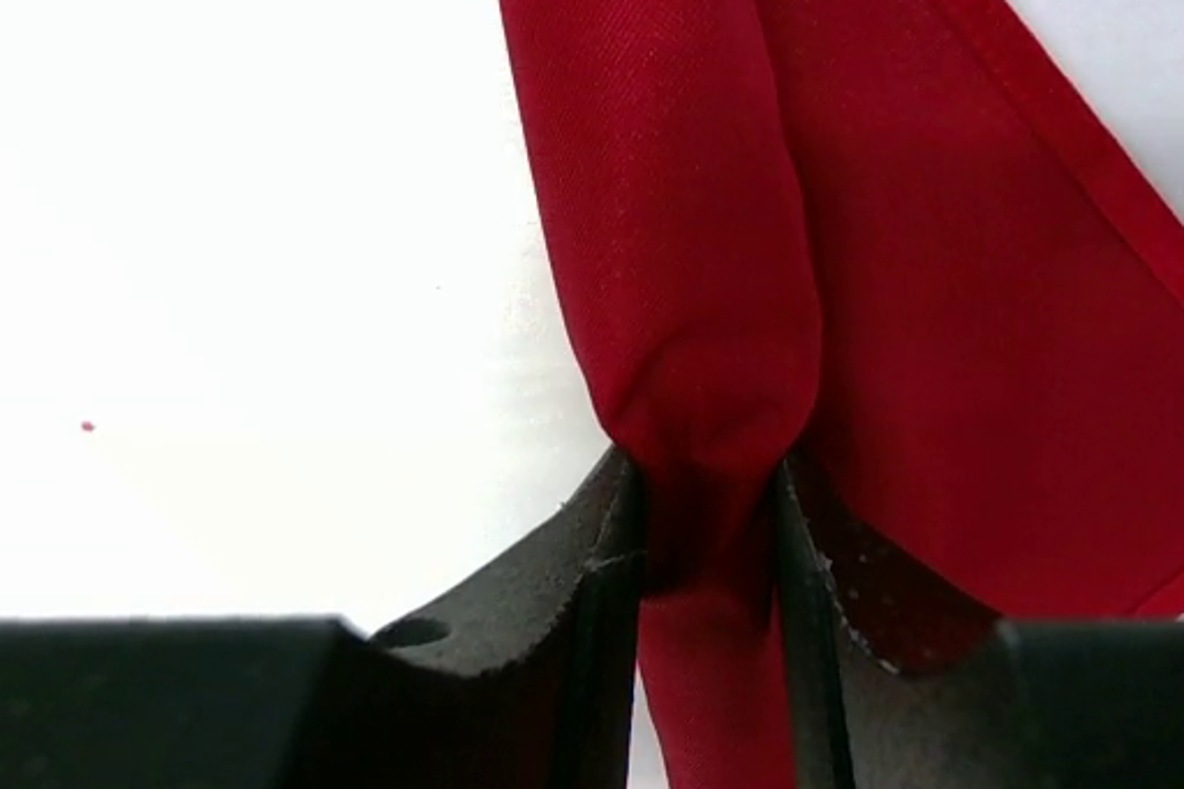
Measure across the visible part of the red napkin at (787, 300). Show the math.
Real size ≈ 9.9 cm
Endpoints: (574, 348), (1174, 214)
Size in pixels = √((1174 - 574)² + (348 - 214)²) = 615 px
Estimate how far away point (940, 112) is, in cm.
13.7
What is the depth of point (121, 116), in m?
0.127
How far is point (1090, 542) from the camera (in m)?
0.166
